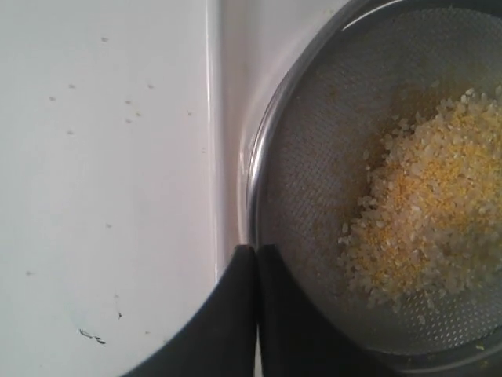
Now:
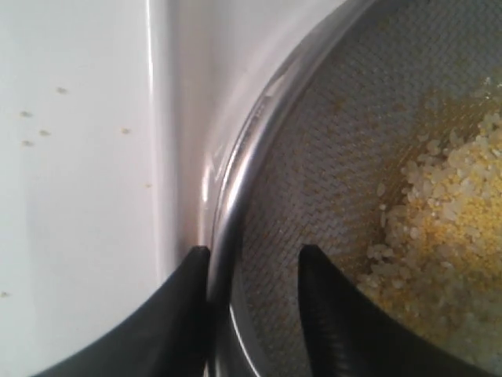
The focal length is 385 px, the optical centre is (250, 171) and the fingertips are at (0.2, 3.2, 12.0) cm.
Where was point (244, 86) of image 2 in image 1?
[267, 82]
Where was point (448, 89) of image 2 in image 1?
[413, 83]
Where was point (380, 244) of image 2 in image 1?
[367, 196]
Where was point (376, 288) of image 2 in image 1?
[365, 228]
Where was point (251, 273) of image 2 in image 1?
[273, 214]
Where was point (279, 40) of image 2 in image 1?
[292, 47]
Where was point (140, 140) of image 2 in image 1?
[199, 121]
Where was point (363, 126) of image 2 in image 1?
[352, 110]
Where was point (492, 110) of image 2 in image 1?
[447, 97]
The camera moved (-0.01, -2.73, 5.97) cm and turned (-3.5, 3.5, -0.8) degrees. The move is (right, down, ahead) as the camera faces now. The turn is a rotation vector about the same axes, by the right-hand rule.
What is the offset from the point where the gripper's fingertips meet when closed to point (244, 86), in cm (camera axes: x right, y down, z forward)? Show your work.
In image 1: (267, 82)
Lens distortion: small
Without the rotation = (267, 82) rotated by (3.5, -3.5, 0.8) degrees = (245, 57)
Shift in y = 57 - 86 = -29 px
Pixels from centre = 57 - 171 = -114 px
Depth = (focal length * move down - pixels from centre * move ahead) / shift = (385 * (-2.73) - (-114) * 5.97) / (-29) = (-1051.05 - (-680.58)) / (-29) = -370.47 / (-29) = 12.8 cm
Right of the camera = (x - centre x) * depth / focal length = (244 - 250) * 12.8 / 385 = -0.2 cm
Down from the camera = (y - centre y) * depth / focal length = (86 - 171) * 12.8 / 385 = -2.8 cm
From the fingertips = (right, down, depth) - fingertips = (-0.2, -2.8, 12.8) - (0.2, 3.2, 12.0) = (-0.4, -6.0, 0.8) cm
Would closing now pinch that exact spot? no
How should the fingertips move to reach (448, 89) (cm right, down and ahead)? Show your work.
In image 1: (413, 83)
Lens distortion: small
Without the rotation = (413, 83) rotated by (3.5, -3.5, 0.8) degrees = (390, 62)
Shift in x = 390 - 448 = -58 px
Pixels from centre = 390 - 250 = 140 px
Depth = (focal length * move right - pixels from centre * move ahead) / shift = (385 * (-0.01) - 140 * 5.97) / (-58) = (-3.85 - 835.8) / (-58) = -839.65 / (-58) = 14.5 cm
Right of the camera = (x - centre x) * depth / focal length = (448 - 250) * 14.5 / 385 = 7.5 cm
Down from the camera = (y - centre y) * depth / focal length = (89 - 171) * 14.5 / 385 = -3.1 cm
From the fingertips = (right, down, depth) - fingertips = (7.5, -3.1, 14.5) - (0.2, 3.2, 12.0) = (7.3, -6.3, 2.5) cm
Would closing now pinch that exact spot? no
